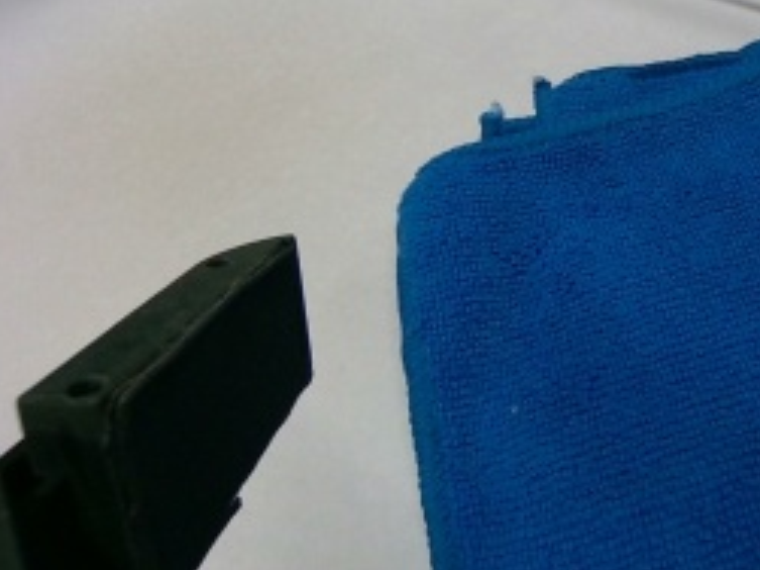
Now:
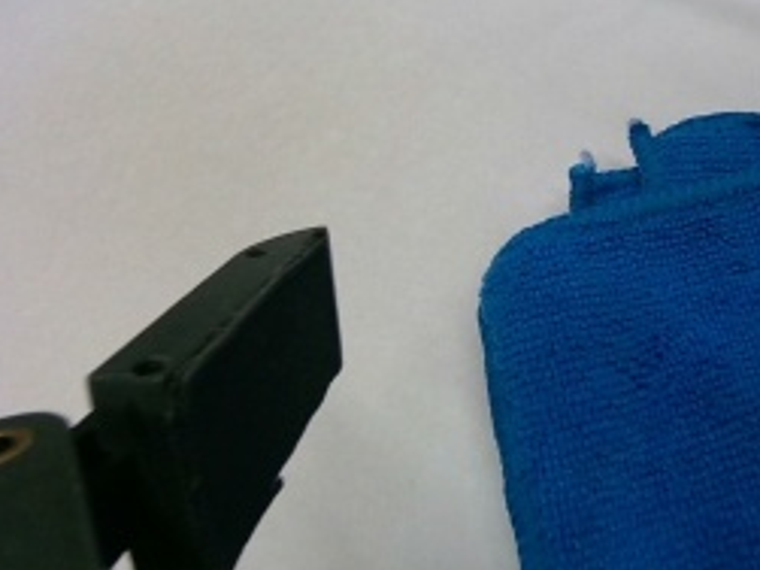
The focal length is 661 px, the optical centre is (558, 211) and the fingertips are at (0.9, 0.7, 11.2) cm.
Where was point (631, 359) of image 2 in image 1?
[513, 252]
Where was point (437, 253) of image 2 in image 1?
[380, 197]
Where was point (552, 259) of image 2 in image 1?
[452, 174]
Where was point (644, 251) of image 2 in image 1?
[532, 171]
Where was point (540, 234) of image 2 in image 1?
[446, 158]
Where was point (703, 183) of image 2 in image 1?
[583, 117]
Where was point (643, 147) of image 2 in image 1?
[543, 98]
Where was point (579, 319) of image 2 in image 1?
[470, 218]
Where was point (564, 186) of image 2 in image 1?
[477, 131]
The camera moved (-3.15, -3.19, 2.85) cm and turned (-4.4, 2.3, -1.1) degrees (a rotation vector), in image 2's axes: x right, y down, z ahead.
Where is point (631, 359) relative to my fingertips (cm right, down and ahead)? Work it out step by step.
Same point in image 1: (513, 252)
Lens distortion: small
With the camera's turn undone = (513, 252) rotated by (4.4, -2.3, 1.1) degrees = (486, 200)
Shift in y = 200 - 359 = -159 px
Pixels from centre = 200 - 211 = -11 px
Depth = (focal length * move down - pixels from centre * move ahead) / shift = (661 * (-3.19) - (-11) * 2.85) / (-159) = (-2108.59 - (-31.35)) / (-159) = -2077.24 / (-159) = 13.1 cm
Right of the camera = (x - centre x) * depth / focal length = (631 - 558) * 13.1 / 661 = 1.4 cm
Down from the camera = (y - centre y) * depth / focal length = (359 - 211) * 13.1 / 661 = 2.9 cm
From the fingertips = (right, down, depth) - fingertips = (1.4, 2.9, 13.1) - (0.9, 0.7, 11.2) = (0.5, 2.2, 1.9) cm
Is that point where the fingertips would close? no
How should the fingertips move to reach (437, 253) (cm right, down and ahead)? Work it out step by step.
Same point in image 1: (380, 197)
Lens distortion: small
With the camera's turn undone = (380, 197) rotated by (4.4, -2.3, 1.1) degrees = (351, 142)
Shift in y = 142 - 253 = -111 px
Pixels from centre = 142 - 211 = -69 px
Depth = (focal length * move down - pixels from centre * move ahead) / shift = (661 * (-3.19) - (-69) * 2.85) / (-111) = (-2108.59 - (-196.65)) / (-111) = -1911.94 / (-111) = 17.2 cm
Right of the camera = (x - centre x) * depth / focal length = (437 - 558) * 17.2 / 661 = -3.1 cm
Down from the camera = (y - centre y) * depth / focal length = (253 - 211) * 17.2 / 661 = 1.1 cm
From the fingertips = (right, down, depth) - fingertips = (-3.1, 1.1, 17.2) - (0.9, 0.7, 11.2) = (-4.0, 0.4, 6.0) cm
Is that point where the fingertips would close? no
